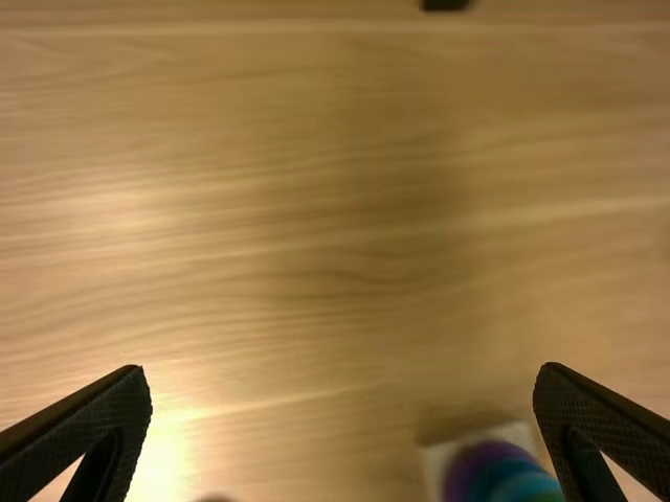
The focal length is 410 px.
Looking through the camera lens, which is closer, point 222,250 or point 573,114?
point 222,250

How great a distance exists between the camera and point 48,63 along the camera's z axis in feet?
0.95

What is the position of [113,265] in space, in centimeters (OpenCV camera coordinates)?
(-15.4, 1.1, 27.9)

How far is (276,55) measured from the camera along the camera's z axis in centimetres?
32.3

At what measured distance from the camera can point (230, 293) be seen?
0.29m

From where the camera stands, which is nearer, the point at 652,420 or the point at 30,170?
the point at 652,420

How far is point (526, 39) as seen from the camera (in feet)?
1.22

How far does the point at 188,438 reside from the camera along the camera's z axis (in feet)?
0.89

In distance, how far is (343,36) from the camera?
1.104ft

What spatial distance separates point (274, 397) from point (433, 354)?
4.83 inches

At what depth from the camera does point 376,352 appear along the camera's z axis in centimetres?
30.4

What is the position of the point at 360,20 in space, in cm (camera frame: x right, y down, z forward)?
(1.9, -19.3, 34.2)

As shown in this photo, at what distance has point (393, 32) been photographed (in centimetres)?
34.6

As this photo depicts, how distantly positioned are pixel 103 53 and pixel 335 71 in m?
0.17

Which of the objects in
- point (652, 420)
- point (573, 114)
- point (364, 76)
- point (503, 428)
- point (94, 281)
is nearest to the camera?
point (652, 420)

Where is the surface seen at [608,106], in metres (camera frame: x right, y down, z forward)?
(0.253, -0.134, 0.379)

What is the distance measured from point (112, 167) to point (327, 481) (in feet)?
0.88

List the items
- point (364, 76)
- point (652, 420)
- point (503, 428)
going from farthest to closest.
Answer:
point (364, 76), point (503, 428), point (652, 420)

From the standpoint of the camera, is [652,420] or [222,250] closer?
[652,420]

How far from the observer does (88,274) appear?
0.28m

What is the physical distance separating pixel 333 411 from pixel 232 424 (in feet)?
0.23

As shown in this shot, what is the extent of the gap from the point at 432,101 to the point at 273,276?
19.7 cm

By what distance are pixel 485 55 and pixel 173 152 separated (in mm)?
277
